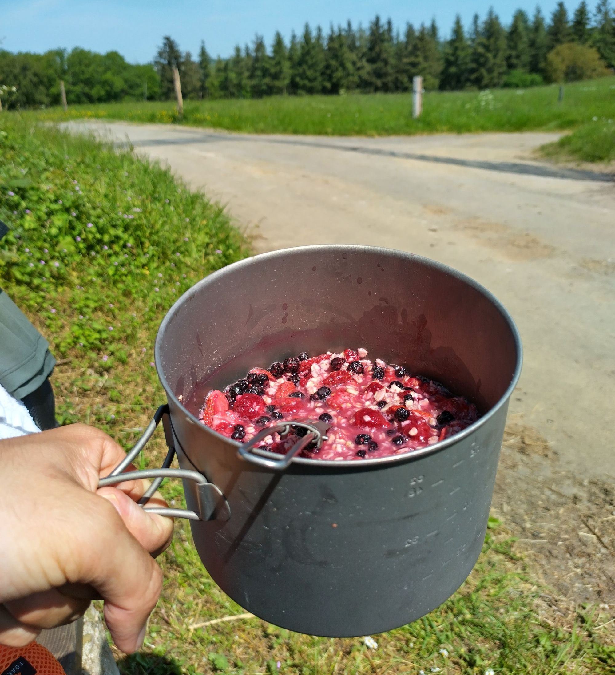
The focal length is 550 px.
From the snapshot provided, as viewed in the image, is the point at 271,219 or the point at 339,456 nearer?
the point at 339,456

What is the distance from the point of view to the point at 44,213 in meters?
4.91

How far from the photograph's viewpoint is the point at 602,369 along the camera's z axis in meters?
3.95

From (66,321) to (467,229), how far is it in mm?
4531

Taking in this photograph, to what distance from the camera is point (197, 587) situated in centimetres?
268

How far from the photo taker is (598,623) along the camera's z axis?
239 centimetres

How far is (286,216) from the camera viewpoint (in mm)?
7039

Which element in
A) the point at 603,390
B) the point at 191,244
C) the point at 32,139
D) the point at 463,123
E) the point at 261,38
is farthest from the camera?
the point at 261,38

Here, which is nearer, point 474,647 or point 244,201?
point 474,647

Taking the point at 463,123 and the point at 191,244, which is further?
the point at 463,123

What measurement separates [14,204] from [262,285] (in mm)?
3936

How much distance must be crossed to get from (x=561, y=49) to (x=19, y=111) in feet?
219

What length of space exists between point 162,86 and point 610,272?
78.4 meters

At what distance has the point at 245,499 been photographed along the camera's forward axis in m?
1.20

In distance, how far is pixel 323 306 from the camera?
225cm

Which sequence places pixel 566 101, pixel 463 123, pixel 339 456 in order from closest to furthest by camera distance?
pixel 339 456 < pixel 463 123 < pixel 566 101

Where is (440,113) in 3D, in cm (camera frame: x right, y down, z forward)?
(372, -624, 1535)

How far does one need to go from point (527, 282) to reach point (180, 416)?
4654 mm

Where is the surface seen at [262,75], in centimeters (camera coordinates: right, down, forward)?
(-562, -3289, 6919)

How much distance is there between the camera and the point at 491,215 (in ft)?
23.0

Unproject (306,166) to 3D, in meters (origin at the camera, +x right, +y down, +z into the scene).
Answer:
(-0.02, -3.11, 10.05)

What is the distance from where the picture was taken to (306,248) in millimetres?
2002

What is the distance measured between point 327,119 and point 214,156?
5318 mm
